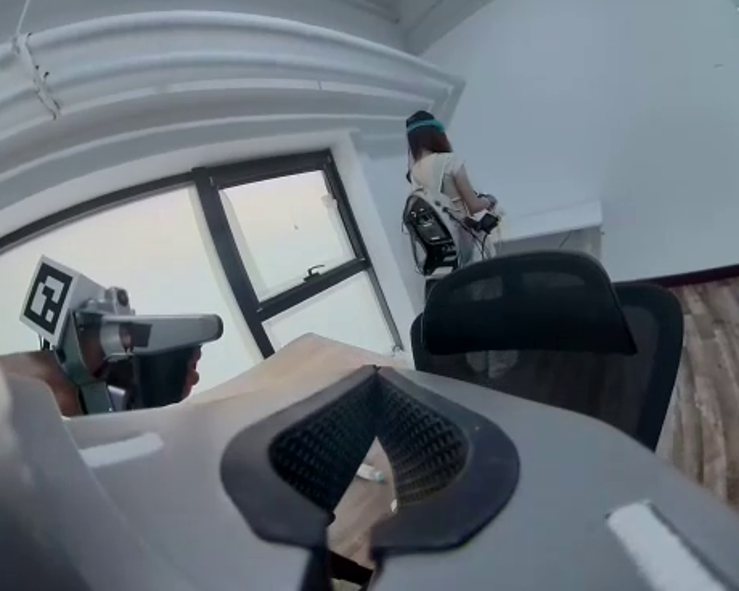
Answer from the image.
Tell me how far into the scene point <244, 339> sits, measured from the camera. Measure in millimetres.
about 1382 mm
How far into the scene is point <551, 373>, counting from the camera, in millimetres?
about 361 mm
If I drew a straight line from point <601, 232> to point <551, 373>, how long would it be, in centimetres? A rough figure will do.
about 171 cm
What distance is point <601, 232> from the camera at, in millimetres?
about 1276 mm
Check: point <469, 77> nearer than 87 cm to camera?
no
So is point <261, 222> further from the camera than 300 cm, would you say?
no
